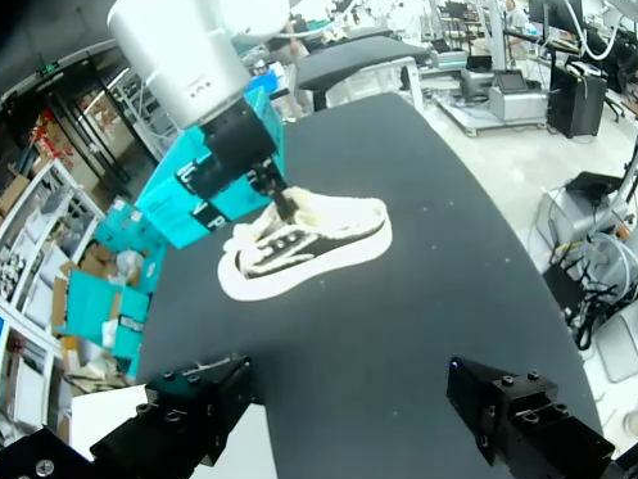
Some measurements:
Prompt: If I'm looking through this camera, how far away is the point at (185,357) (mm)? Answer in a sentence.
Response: I'd say 377 millimetres.

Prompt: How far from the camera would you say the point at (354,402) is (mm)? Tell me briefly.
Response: About 250 millimetres from the camera.

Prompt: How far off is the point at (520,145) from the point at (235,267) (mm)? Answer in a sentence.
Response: The distance is about 1950 millimetres.

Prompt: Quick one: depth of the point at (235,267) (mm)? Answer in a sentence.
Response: The point at (235,267) sits about 376 millimetres away.

